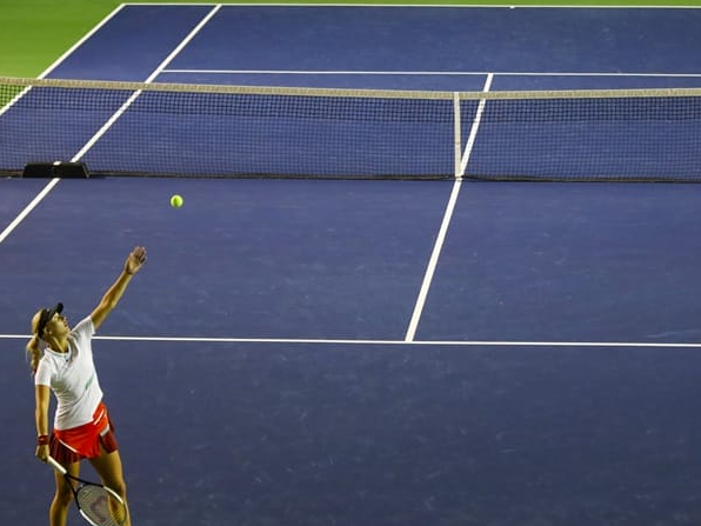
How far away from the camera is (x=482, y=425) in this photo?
15668mm

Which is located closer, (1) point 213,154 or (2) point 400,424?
(2) point 400,424

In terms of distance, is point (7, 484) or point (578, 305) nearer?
point (7, 484)

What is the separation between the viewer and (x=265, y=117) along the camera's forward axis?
25.2m

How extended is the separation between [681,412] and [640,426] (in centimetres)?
47

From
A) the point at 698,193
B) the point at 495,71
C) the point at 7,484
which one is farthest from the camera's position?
the point at 495,71

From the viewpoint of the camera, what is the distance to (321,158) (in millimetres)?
23502

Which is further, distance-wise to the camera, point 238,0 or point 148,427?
point 238,0

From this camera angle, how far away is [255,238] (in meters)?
20.6

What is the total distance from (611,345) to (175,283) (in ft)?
14.6

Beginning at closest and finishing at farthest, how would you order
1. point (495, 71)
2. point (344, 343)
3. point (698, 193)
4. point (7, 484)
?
point (7, 484), point (344, 343), point (698, 193), point (495, 71)

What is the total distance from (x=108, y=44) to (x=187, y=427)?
1439 centimetres

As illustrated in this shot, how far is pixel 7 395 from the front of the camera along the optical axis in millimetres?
16508

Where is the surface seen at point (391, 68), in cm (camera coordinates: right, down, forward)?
(56, -269, 2745)

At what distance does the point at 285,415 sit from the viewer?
52.4 feet

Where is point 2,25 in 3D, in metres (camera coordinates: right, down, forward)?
(-5.33, -3.65, 30.52)

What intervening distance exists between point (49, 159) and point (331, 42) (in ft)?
22.5

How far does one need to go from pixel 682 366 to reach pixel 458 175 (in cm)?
632

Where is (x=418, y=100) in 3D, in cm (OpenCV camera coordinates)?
(89, -213, 2599)

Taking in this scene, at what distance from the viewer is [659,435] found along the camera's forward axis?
607 inches

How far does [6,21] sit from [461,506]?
18455mm

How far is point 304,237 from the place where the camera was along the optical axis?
2064cm

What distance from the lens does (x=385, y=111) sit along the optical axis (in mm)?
25428
